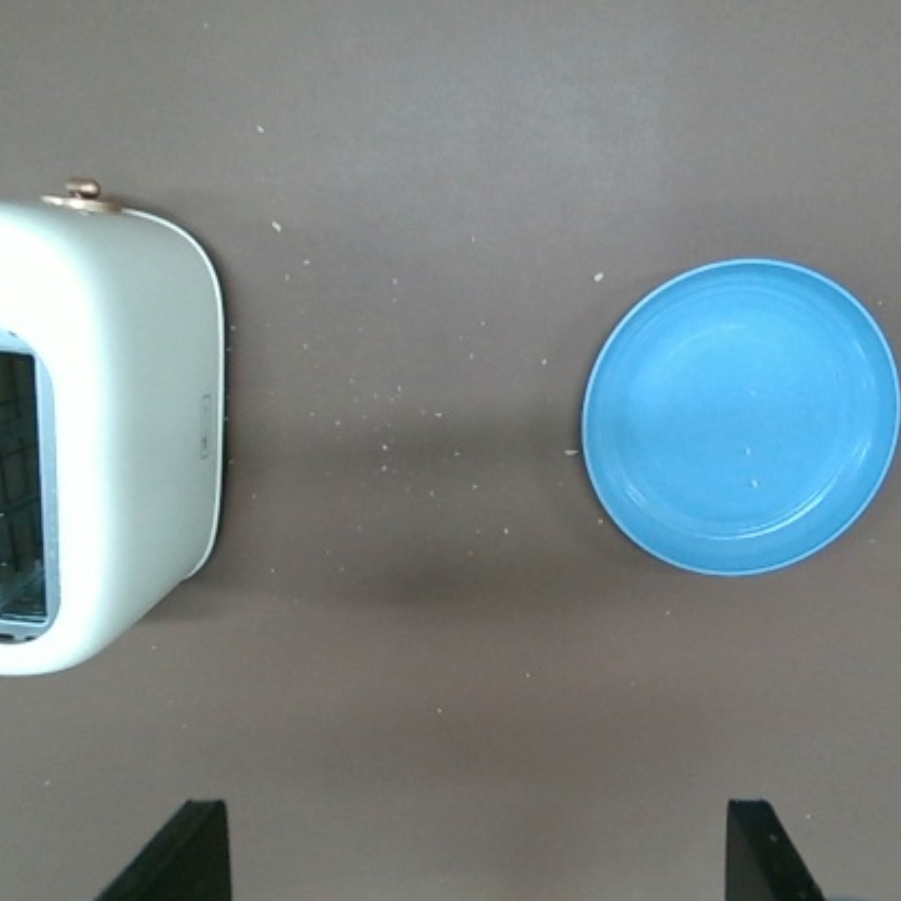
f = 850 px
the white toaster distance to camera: 405 mm
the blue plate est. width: 199 mm
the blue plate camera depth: 538 mm
